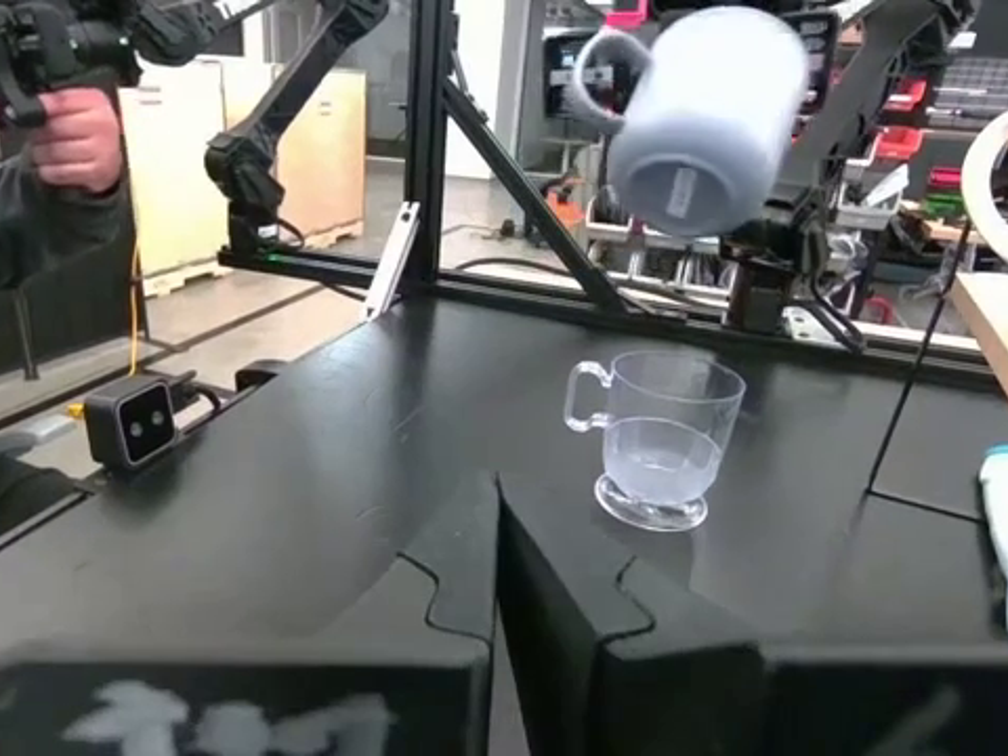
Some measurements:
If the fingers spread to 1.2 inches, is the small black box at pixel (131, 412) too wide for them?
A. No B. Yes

B

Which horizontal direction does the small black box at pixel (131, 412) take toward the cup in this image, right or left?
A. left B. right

B

